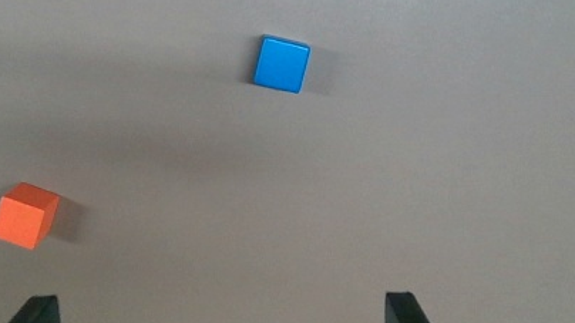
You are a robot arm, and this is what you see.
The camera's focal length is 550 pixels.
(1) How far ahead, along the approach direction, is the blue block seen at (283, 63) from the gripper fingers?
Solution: Along the gripper's pointing direction, the blue block seen at (283, 63) lies ahead of the fingertips by 41.6 cm.
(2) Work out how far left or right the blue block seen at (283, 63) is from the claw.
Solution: Relative to the jaws, the side-to-side position of the blue block seen at (283, 63) is 4.0 cm right.
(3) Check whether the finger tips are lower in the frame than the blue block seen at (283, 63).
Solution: Yes.
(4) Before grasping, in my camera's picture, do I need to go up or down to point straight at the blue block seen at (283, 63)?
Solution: For pointing at the blue block seen at (283, 63), the required shift in the wrist image is up.
